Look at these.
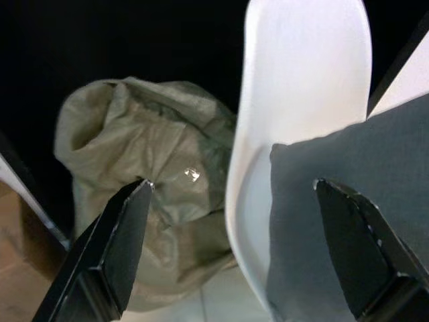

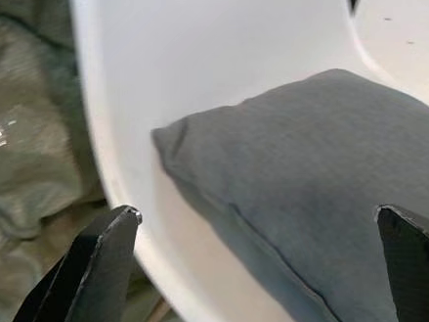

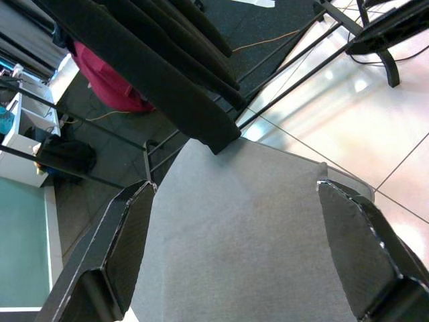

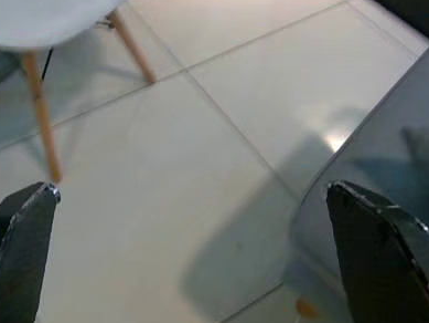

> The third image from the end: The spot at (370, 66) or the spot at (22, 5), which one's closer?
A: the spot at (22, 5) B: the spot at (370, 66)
A: the spot at (22, 5)
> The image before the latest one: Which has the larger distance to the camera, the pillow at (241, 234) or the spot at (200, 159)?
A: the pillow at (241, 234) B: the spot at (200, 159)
B: the spot at (200, 159)
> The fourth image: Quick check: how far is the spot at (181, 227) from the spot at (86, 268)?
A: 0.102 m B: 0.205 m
B: 0.205 m
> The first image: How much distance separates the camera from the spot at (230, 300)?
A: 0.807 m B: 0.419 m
A: 0.807 m
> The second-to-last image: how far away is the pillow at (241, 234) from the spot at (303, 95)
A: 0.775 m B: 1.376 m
A: 0.775 m
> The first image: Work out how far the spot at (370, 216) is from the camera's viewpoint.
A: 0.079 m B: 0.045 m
A: 0.079 m
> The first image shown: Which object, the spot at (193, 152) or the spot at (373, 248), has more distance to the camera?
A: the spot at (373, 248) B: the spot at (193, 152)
B: the spot at (193, 152)
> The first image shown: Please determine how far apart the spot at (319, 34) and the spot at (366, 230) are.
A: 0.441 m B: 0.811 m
A: 0.441 m
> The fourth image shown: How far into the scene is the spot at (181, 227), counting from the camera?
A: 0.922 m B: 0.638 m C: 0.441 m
A: 0.922 m
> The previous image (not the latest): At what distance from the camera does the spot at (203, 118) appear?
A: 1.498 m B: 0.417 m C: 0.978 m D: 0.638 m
D: 0.638 m
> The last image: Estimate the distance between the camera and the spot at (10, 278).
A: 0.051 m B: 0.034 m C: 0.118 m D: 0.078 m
D: 0.078 m
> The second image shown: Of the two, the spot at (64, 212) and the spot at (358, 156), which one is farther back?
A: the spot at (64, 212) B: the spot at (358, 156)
A: the spot at (64, 212)
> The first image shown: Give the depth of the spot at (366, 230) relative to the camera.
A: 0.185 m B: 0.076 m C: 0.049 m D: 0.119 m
B: 0.076 m
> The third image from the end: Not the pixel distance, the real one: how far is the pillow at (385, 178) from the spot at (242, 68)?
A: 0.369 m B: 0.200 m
B: 0.200 m
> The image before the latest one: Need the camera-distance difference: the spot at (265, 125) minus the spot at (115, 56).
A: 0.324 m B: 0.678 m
B: 0.678 m
